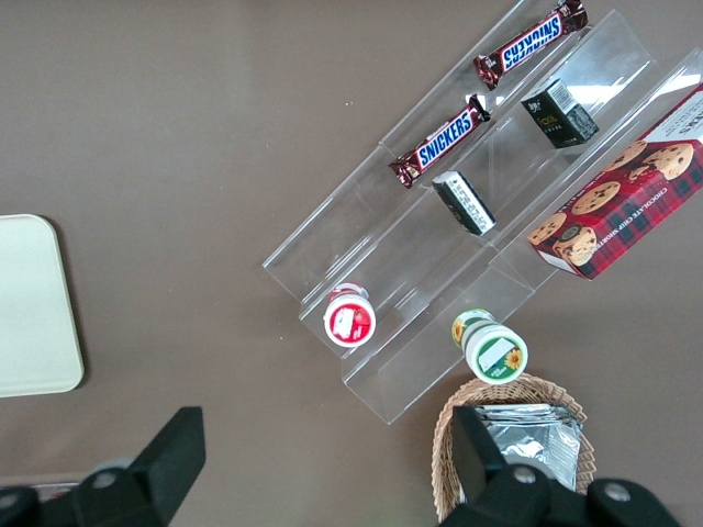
Operator: Depth estimate for the brown counter at (186,131), please. Reply in plain English.
Robot: The estimated depth of the brown counter at (186,131) from the camera is 57.2 cm.
Operator: Give the pixel coordinates of a green-lidded cup.
Robot: (492,347)
Operator: Find the tan wicker basket. Give the pixel, then the depth in cm.
Robot: (441,470), 60.8 cm
Operator: Distance of the red-lidded cup from the lens? Reply in plain English.
Robot: The red-lidded cup has a depth from the camera of 41.5 cm.
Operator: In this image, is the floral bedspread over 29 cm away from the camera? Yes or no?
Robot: This image doesn't seem to have a floral bedspread in it.
